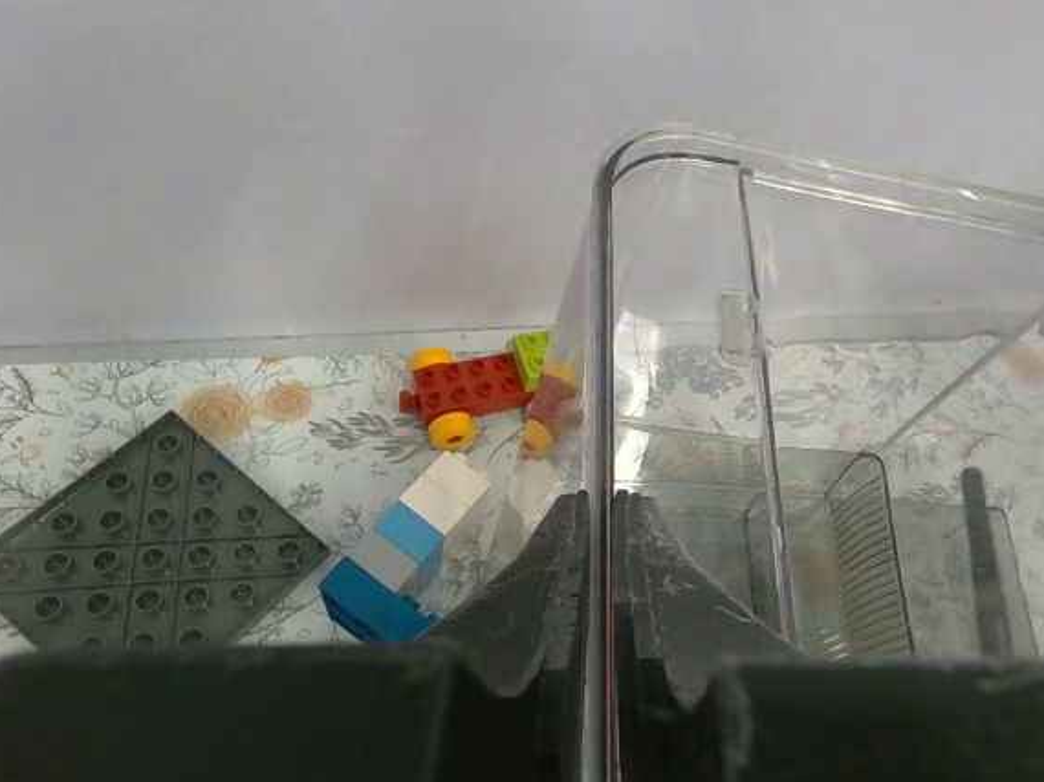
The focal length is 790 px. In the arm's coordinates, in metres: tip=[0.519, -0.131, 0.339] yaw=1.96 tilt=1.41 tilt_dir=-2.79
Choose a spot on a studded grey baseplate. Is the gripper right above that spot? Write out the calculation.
Studded grey baseplate: pixel (147, 563)
Going straight down, the gripper lands at: (473, 746)
Error right in the image ≈ -0.183 m
Error up in the image ≈ 0.084 m
Image right, in the arm's axes = (cos(yaw), sin(yaw)) = (cos(1.96), sin(1.96)) = (-0.379, 0.925)
Image up, in the arm's axes = (-sin(yaw), cos(yaw)) = (-0.925, -0.379)
Move = error right × image right + error up × image up = -0.183 × (-0.379, 0.925) + 0.084 × (-0.925, -0.379) = (-0.008, -0.201) m
Target = tip + move = (0.519, -0.131) + (-0.008, -0.201) = (0.511, -0.332) m
Distance to move = √((-0.008)² + (-0.201)²) = 0.201 m
Lined up (within 0.02 m)? 0.201 ≥ 0.02, so no
